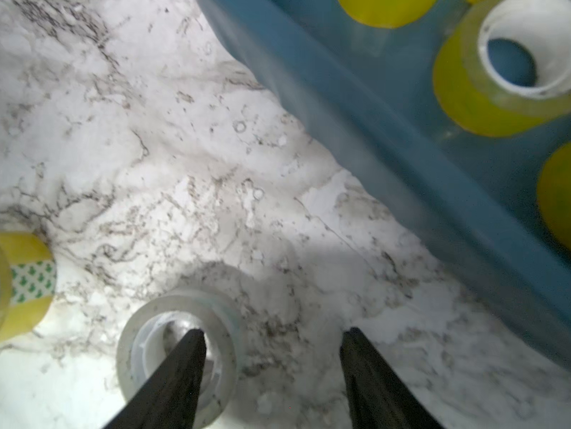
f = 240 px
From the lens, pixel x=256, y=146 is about 112 mm away.
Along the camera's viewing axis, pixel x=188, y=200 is 112 mm out.
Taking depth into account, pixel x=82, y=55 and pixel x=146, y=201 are 85 mm apart.
